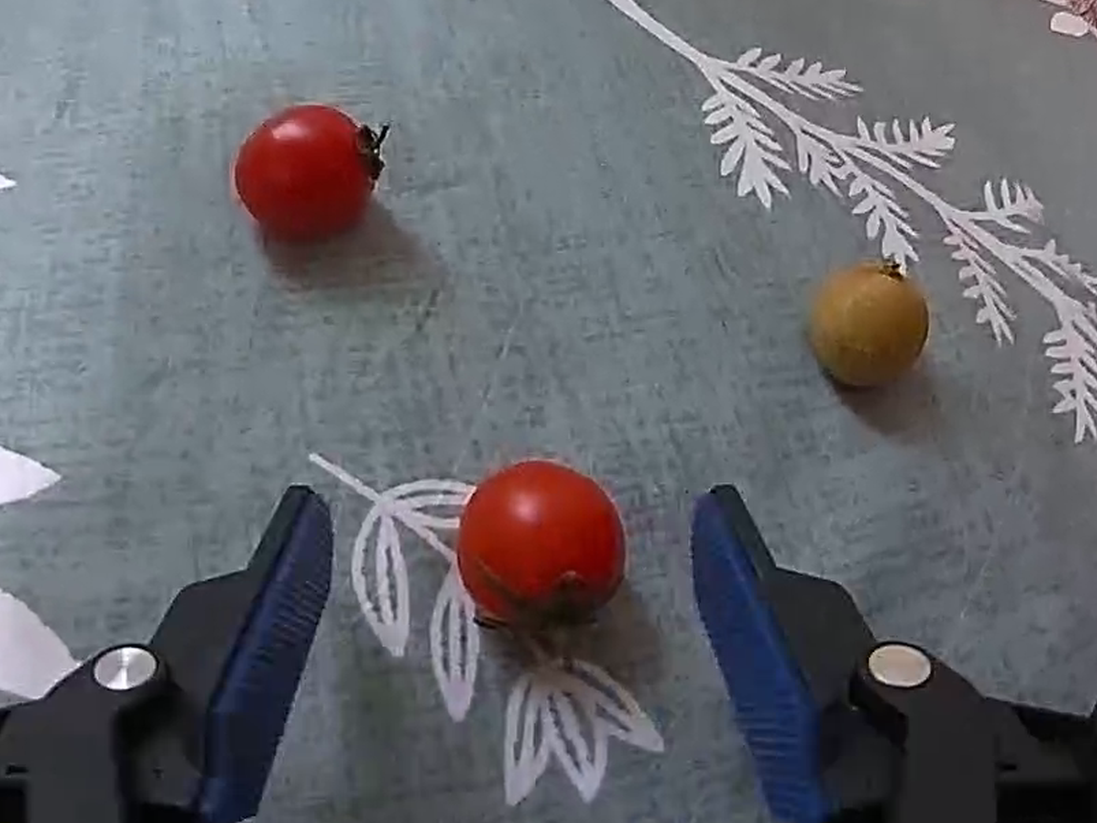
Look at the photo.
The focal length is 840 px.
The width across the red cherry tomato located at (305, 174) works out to 2.9 cm.
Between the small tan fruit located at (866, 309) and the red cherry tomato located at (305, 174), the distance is 12.1 cm.
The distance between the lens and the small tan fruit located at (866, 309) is 16.8 cm.
